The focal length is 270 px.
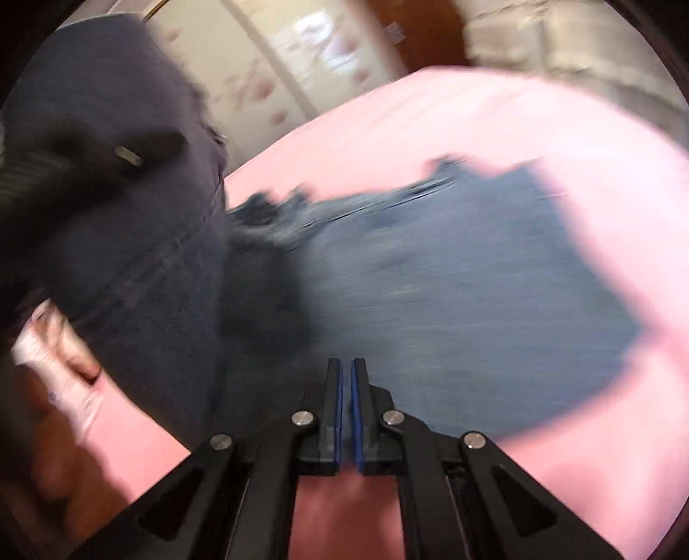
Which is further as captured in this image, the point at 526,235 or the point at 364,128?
the point at 364,128

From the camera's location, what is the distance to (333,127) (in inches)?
29.46

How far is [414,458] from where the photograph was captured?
0.062m

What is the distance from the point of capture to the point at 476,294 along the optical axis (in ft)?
0.509

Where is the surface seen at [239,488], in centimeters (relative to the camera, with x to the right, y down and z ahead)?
(-3.2, 5.7, 5.9)

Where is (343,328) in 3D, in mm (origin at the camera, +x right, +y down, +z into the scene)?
(-2, 24, 196)

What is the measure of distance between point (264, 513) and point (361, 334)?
0.147 m

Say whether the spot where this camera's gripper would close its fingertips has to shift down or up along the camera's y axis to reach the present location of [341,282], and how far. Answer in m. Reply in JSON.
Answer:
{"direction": "up", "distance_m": 0.048}

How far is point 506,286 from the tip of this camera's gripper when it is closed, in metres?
0.112

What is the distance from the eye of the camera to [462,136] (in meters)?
0.299

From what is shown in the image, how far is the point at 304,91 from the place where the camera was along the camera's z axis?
1518 mm

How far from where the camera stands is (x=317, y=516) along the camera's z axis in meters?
0.112

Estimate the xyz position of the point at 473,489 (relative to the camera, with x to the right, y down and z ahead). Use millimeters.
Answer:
(34, 51, 50)

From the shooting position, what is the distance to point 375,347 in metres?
0.172

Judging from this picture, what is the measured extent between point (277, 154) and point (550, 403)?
1115 millimetres

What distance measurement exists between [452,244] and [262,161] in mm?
1053

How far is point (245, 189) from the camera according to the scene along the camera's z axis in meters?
0.780

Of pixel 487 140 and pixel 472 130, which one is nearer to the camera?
pixel 487 140

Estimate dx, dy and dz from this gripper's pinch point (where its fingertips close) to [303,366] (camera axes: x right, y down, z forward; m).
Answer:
(-0.032, 0.015, 0.057)

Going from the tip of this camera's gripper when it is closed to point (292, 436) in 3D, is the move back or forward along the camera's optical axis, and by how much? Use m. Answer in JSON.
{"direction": "back", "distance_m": 0.057}

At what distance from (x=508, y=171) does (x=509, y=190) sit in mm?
40

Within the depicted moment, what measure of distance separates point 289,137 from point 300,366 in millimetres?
1250

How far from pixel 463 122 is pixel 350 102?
0.993 m

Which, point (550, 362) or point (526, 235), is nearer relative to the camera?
point (550, 362)

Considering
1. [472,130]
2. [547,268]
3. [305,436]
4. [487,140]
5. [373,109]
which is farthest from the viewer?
[373,109]

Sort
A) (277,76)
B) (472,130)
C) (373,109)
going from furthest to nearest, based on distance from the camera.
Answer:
(277,76) → (373,109) → (472,130)

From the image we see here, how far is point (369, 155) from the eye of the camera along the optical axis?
40.4cm
